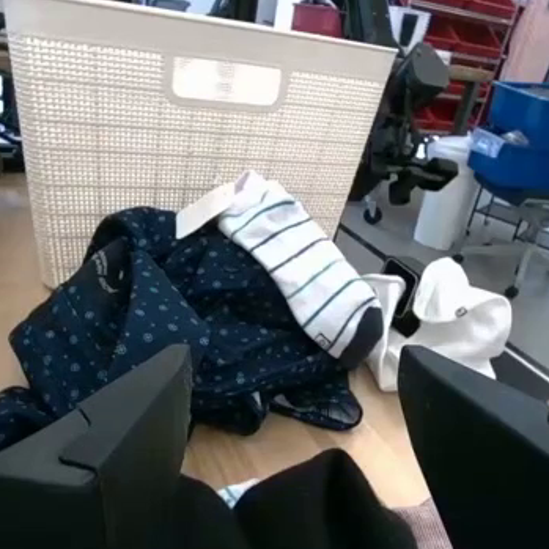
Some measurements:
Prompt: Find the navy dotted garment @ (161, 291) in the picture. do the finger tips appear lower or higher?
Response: In the picture, the finger tips appear lower than the navy dotted garment @ (161, 291).

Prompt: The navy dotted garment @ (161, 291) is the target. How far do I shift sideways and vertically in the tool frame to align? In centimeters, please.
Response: It's 6.8 cm to the left and 6.0 cm down.

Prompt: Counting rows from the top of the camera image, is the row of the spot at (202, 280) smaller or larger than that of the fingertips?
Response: The row number is smaller for the spot at (202, 280).

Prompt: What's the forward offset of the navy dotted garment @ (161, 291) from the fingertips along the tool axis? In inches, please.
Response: Roughly 8.0 in.

